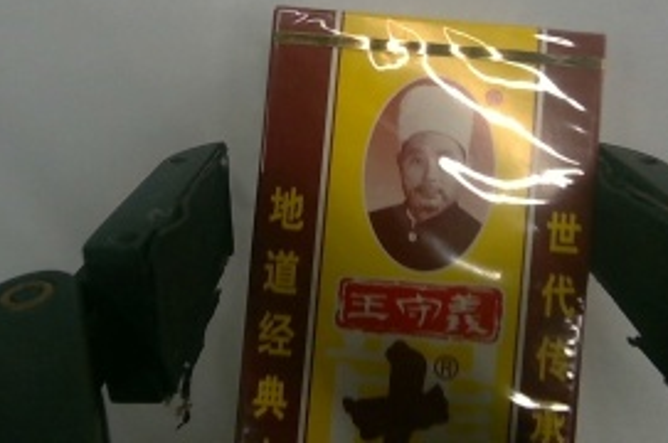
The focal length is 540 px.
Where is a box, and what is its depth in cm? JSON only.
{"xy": [422, 207], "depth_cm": 9.3}
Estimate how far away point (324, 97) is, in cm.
9.4
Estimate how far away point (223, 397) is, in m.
0.120
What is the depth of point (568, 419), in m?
0.091
